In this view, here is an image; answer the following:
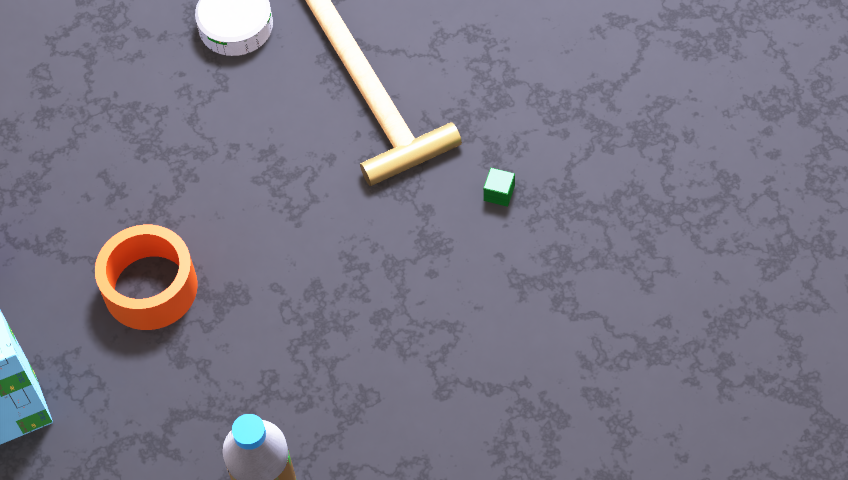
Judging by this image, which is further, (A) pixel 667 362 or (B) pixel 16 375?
(A) pixel 667 362

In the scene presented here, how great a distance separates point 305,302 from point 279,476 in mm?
247

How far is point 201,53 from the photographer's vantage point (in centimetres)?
203.8

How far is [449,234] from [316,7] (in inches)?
12.69

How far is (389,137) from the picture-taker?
195.2cm

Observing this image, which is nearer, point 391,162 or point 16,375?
point 16,375

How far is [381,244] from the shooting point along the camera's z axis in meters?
1.91

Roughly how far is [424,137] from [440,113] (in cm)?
5.6

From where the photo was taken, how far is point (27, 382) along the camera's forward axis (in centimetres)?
173.3

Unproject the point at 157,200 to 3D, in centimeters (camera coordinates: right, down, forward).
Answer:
(-28.8, -4.3, 194.5)

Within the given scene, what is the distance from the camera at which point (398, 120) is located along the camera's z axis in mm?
1953

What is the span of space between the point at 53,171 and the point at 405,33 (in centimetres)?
42.2

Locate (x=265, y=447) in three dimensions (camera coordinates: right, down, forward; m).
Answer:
(-0.146, 0.191, 1.654)

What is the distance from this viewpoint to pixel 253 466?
165.8 cm

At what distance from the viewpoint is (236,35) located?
200.5cm

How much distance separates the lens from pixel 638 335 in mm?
1841

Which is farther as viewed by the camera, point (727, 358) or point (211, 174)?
point (211, 174)

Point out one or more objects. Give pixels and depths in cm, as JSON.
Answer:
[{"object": "can", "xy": [234, 25], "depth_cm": 201.2}]
